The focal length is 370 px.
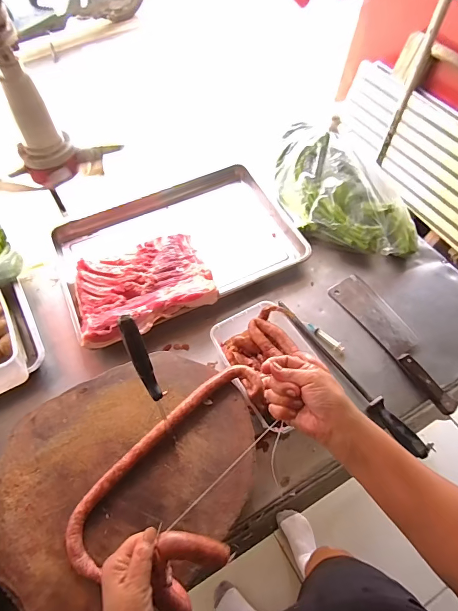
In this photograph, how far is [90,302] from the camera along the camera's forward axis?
82.3 centimetres

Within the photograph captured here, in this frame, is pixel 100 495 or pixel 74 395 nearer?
pixel 100 495

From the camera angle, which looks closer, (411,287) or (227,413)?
(227,413)

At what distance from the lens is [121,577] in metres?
0.36

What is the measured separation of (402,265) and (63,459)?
0.85 meters

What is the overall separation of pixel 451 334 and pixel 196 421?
620 millimetres

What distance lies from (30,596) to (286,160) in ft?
3.33

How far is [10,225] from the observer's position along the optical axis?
33.84 inches

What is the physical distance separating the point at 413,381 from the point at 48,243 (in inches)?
35.31

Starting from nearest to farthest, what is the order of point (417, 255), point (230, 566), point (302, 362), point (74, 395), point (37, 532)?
point (302, 362)
point (37, 532)
point (74, 395)
point (417, 255)
point (230, 566)

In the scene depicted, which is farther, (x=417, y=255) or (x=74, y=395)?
(x=417, y=255)

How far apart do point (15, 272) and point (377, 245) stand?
0.84 meters

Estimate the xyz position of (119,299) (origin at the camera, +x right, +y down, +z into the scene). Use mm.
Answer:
(-247, -10, 814)

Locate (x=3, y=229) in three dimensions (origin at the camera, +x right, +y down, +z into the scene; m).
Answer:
(-0.522, -0.172, 0.844)

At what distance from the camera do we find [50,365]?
0.82 metres

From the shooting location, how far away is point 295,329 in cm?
80.6

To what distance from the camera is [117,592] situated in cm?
34.5

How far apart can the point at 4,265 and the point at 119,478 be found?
548mm

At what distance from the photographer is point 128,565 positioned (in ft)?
1.20

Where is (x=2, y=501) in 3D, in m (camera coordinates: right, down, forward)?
(-0.369, 0.320, 0.569)

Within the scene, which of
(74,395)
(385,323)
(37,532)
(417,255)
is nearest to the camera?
(37,532)

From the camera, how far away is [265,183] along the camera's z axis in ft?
3.25

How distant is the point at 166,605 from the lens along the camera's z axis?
399mm
